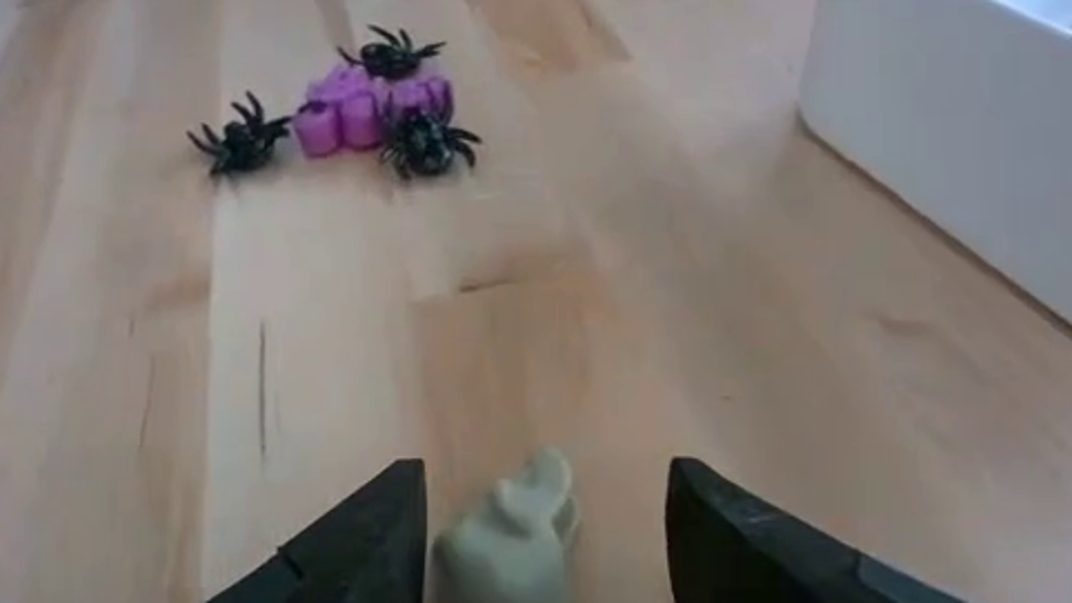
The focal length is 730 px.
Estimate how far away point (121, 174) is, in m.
0.201
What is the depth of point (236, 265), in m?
0.172
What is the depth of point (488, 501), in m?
0.110
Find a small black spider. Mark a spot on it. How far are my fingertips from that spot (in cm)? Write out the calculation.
Where the fingertips would meet: pixel (561, 500), depth ≈ 10.9 cm
Small black spider: pixel (423, 141), depth ≈ 19.8 cm
Ahead = object depth - fingertip depth = 19.8 - 10.9 = 8.9 cm
Right of the fingertips ≈ -2.9 cm
Down from the fingertips ≈ -8.3 cm
Distance = √(ahead² + right² + down²) = √(8.9² + (-2.9)² + (-8.3)²) = 12.5 cm
